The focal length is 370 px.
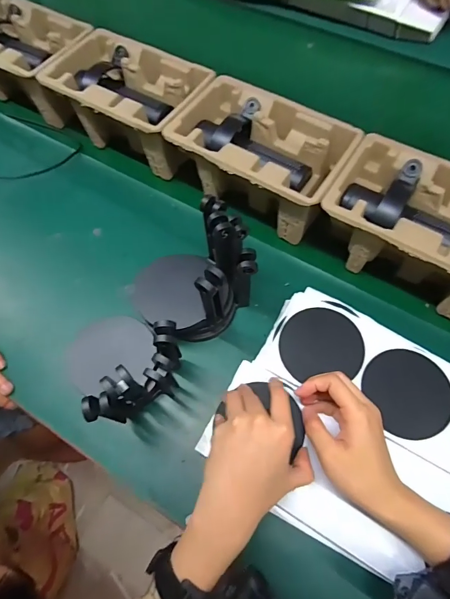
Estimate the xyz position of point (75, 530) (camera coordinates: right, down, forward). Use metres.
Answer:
(-0.403, 0.622, 1.007)

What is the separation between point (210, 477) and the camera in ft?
1.040

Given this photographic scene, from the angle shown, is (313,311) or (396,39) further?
(396,39)

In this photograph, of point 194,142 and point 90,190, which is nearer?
point 194,142

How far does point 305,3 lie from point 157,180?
511mm

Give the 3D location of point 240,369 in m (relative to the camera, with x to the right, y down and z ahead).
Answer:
(0.018, 0.082, 0.438)

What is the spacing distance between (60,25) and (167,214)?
36.3 cm

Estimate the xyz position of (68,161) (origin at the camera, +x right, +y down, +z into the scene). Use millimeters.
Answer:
(-252, -222, 605)

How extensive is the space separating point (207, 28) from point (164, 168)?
0.633 m

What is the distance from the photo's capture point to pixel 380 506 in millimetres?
323

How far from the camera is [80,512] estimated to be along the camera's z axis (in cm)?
103.9

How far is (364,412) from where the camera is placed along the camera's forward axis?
339mm

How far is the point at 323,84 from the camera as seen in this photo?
3.081 feet

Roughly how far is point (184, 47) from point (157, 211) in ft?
2.476

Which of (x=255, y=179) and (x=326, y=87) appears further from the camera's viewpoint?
(x=326, y=87)

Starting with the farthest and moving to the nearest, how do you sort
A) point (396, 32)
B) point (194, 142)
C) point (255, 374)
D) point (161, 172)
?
point (396, 32) > point (161, 172) > point (194, 142) > point (255, 374)

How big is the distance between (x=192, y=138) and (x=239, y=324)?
0.246 m

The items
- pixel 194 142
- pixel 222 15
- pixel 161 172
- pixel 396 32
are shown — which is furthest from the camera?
pixel 222 15

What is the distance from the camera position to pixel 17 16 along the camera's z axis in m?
0.613

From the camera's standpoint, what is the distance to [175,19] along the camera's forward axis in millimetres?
1001

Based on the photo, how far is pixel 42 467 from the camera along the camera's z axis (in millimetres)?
1065

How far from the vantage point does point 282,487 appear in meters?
0.326

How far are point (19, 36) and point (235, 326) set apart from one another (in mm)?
621
